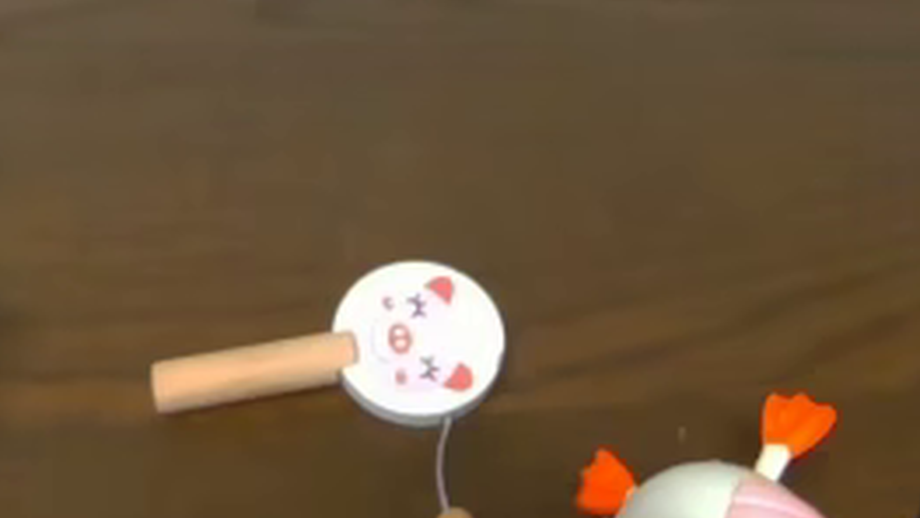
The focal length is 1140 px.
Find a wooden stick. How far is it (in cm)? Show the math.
Position in the image: (285, 365)
Endpoints: (155, 388), (356, 355)
Size in the image = √((356 - 155)² + (388 - 355)²) = 204 px
True size ≈ 5.7 cm
Distance = focal length · true size / size in the image = 1140 · 5.7 / 204 = 31.9 cm
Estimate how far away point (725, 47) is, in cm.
50.3
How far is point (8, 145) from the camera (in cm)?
44.6
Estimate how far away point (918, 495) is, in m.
0.299
